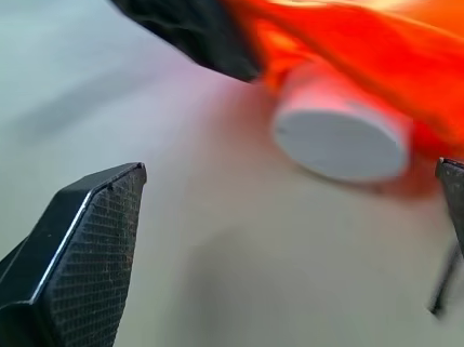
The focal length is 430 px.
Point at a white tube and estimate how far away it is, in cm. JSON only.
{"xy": [343, 131], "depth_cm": 11.4}
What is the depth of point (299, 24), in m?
0.106
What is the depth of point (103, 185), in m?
0.078
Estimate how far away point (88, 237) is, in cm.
6.8
